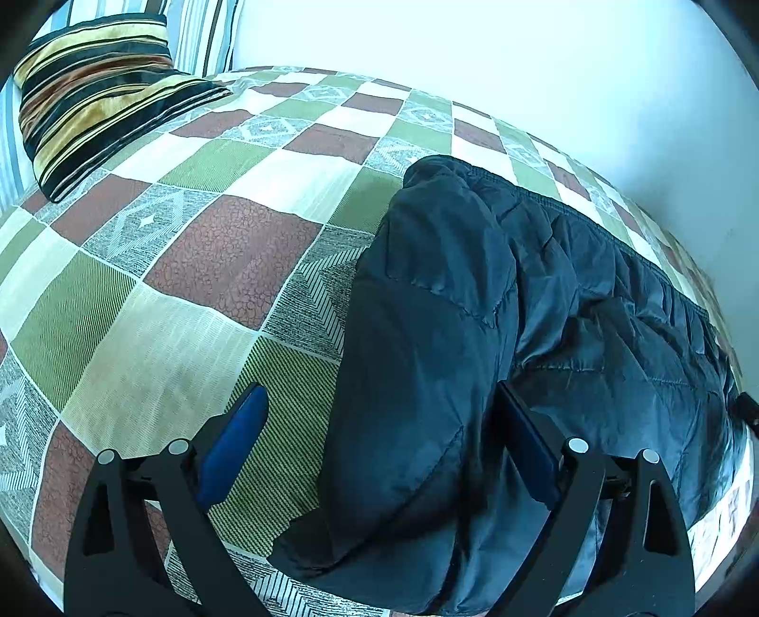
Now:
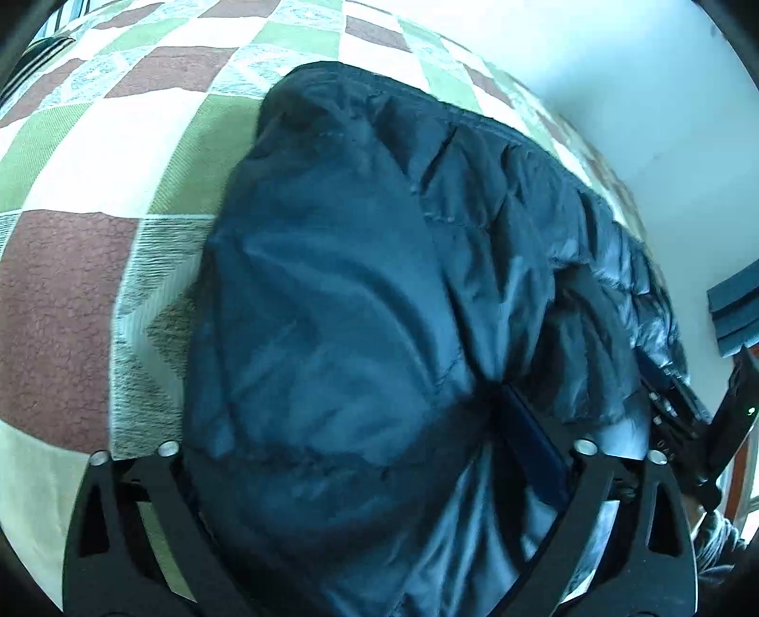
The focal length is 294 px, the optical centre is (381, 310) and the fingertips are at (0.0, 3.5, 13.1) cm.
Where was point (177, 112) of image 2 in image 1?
[342, 173]
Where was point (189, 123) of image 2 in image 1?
[352, 182]
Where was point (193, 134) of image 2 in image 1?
[356, 189]
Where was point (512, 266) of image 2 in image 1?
[549, 280]
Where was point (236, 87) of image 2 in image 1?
[382, 165]
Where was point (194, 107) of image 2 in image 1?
[354, 173]
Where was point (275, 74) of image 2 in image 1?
[407, 161]
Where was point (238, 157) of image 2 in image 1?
[387, 211]
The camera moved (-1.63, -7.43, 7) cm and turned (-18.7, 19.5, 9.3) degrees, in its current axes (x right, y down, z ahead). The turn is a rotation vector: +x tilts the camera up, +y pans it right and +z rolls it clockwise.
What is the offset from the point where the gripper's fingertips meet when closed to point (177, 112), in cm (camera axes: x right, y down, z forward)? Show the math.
In image 1: (342, 173)
Lens distortion: too large to triangulate
Depth ≈ 11.1 cm
Right of the camera ≈ -12.0 cm
Down from the camera ≈ -11.7 cm
Offset = (right, down, depth) - fingertips = (-12.0, -11.7, 11.1) - (0.0, 3.5, 13.1) = (-12.0, -15.2, -2.0) cm
Between the fingers? no
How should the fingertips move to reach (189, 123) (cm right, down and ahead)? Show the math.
In image 1: (352, 182)
Lens distortion: too large to triangulate
Depth ≈ 11.4 cm
Right of the camera ≈ -10.9 cm
Down from the camera ≈ -10.6 cm
Offset = (right, down, depth) - fingertips = (-10.9, -10.6, 11.4) - (0.0, 3.5, 13.1) = (-10.9, -14.1, -1.7) cm
Between the fingers? no
